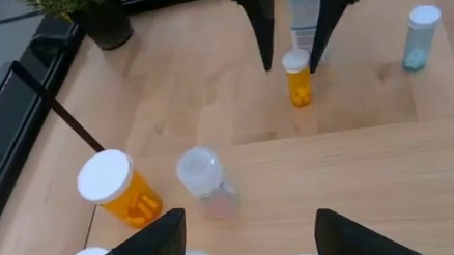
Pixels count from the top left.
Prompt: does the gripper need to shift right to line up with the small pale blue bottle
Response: yep

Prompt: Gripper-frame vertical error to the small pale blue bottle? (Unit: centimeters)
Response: up by 9

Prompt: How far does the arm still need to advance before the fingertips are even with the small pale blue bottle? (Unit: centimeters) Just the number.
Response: 24

